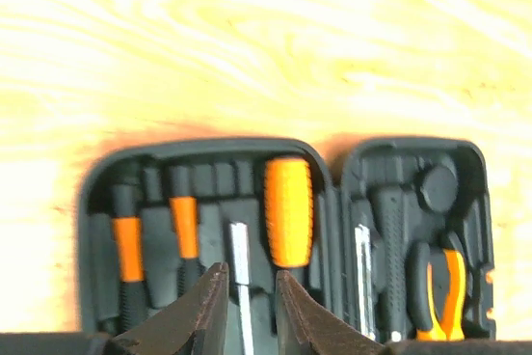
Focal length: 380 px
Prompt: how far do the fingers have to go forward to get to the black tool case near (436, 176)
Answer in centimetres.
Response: about 13.5 cm

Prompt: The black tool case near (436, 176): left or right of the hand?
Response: right

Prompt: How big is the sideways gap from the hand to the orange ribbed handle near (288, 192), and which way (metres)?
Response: 0.019 m to the right

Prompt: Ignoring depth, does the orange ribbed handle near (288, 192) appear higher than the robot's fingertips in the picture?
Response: yes

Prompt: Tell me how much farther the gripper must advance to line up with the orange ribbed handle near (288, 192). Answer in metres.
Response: about 0.072 m

